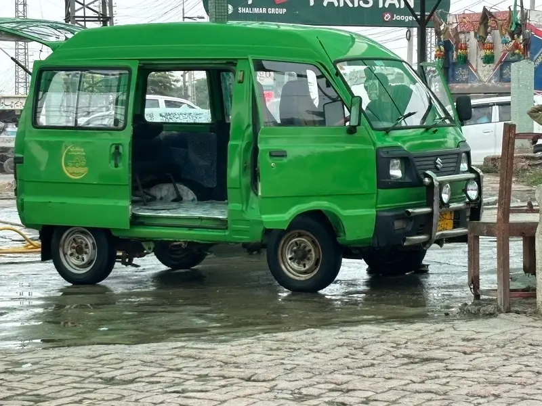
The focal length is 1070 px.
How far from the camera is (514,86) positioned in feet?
80.6

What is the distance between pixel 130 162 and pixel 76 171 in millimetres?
588

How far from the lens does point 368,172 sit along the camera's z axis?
29.9 ft

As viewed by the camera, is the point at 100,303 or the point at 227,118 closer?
the point at 100,303

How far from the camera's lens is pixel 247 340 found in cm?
711

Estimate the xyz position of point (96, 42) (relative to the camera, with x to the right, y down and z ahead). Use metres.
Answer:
(-1.67, -1.53, 10.24)

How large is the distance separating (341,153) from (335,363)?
3.13 metres

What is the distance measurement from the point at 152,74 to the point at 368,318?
3931 mm

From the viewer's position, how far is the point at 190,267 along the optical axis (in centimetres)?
1157

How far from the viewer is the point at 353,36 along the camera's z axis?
10078mm

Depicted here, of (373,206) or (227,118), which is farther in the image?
(227,118)

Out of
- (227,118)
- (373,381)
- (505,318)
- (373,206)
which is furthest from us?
(227,118)

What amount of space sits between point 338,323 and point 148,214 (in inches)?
115

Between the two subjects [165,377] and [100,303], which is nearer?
[165,377]

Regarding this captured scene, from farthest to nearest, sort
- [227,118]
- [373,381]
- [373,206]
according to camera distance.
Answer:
[227,118], [373,206], [373,381]

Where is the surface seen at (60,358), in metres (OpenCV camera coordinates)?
(-1.32, 0.98, 6.73)

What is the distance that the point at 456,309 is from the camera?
8.32 m

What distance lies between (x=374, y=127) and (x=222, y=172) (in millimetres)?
2497

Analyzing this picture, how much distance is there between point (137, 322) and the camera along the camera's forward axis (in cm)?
824

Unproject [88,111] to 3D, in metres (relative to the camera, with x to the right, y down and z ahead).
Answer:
(-1.75, -0.87, 10.27)

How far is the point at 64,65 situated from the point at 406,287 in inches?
154

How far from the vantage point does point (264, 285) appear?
10133 mm

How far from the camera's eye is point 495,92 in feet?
122
